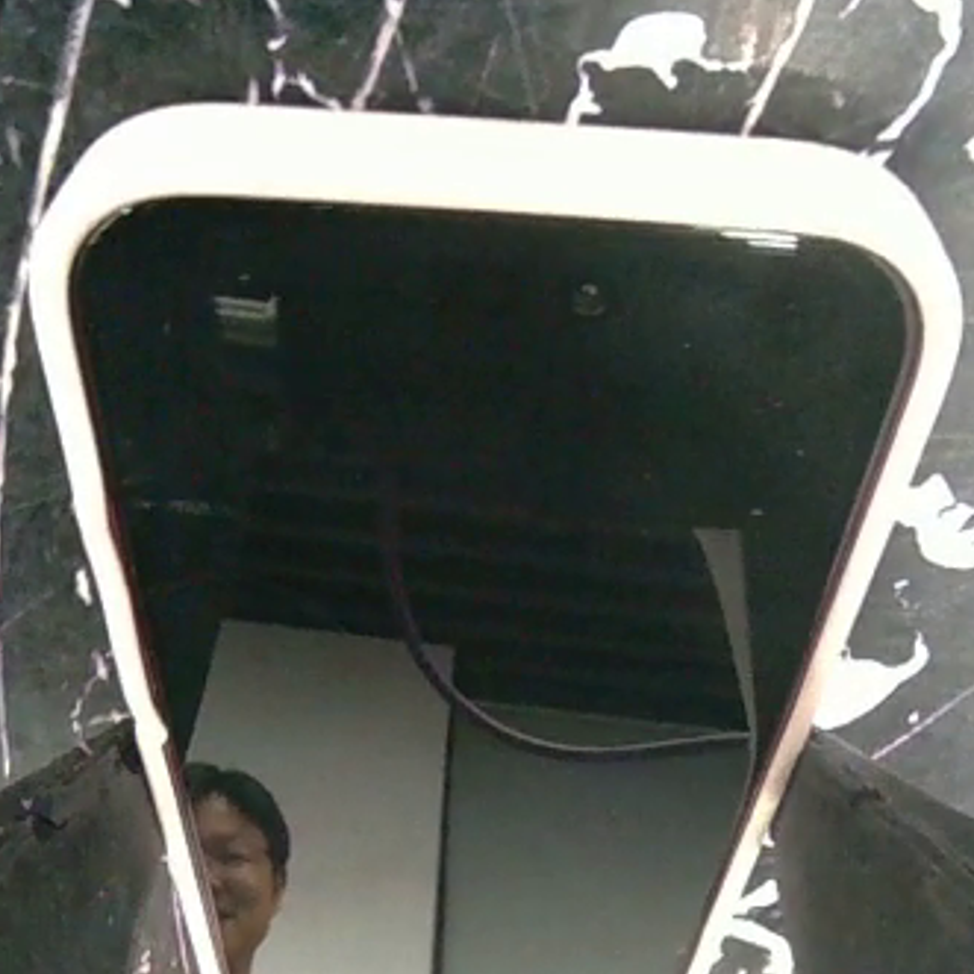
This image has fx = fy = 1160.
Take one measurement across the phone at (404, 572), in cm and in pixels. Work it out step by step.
True size: about 7.9 cm
Opposite edges: (87, 553), (859, 601)
Size in pixels = sqrt((859 - 87)^2 + (601 - 553)^2) = 773 px
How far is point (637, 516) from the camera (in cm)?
11.3
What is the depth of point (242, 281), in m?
0.10
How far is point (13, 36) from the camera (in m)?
0.09
